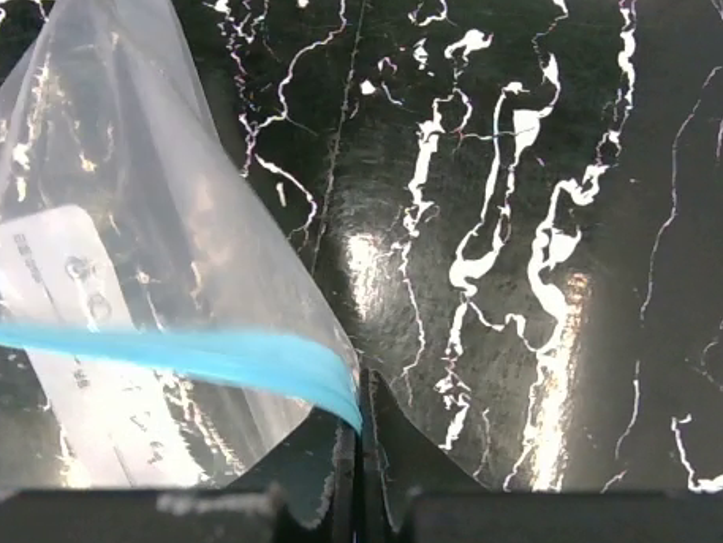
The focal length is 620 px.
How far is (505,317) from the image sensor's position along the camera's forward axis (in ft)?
1.03

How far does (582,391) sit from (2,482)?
0.973 feet

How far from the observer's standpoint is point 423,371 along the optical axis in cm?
31.4

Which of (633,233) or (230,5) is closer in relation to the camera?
(230,5)

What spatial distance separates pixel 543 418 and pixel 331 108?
0.627 ft

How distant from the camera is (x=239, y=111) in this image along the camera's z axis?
0.971ft

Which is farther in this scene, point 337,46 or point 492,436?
point 492,436

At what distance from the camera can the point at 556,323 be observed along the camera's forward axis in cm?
31.7

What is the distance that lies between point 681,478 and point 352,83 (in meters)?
0.27

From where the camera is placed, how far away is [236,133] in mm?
296

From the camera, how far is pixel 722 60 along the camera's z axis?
1.025 feet

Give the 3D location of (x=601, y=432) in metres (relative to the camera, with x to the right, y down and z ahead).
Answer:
(0.128, 0.086, 0.324)

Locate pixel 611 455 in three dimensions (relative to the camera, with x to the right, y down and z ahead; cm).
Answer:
(13.4, 9.9, 32.6)

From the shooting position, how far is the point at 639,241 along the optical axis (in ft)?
1.04

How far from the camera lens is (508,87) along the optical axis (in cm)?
30.5

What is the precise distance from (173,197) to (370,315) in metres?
0.11

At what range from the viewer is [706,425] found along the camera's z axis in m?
0.33

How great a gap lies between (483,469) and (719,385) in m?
0.14

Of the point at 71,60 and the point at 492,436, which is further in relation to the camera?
the point at 492,436

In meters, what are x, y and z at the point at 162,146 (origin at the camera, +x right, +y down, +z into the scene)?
(-0.093, -0.058, 0.293)

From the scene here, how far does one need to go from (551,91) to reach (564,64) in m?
0.01
